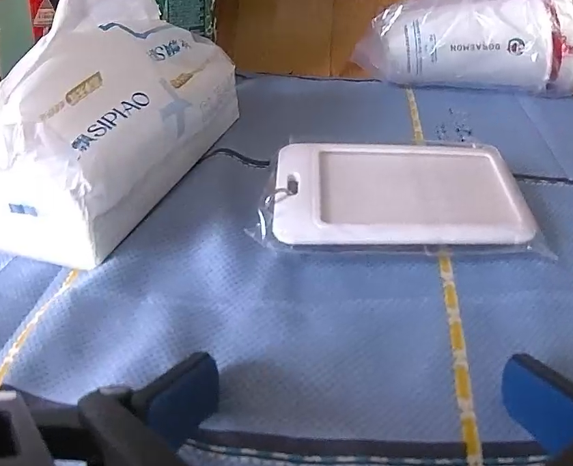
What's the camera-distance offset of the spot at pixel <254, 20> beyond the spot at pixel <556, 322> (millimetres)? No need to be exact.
277 mm.

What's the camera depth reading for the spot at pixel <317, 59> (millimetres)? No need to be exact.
452 mm.

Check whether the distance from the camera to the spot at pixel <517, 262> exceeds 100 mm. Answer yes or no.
Yes.

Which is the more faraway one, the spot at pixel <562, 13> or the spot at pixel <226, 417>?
The spot at pixel <562, 13>.

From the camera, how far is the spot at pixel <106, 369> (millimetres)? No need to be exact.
154 mm.

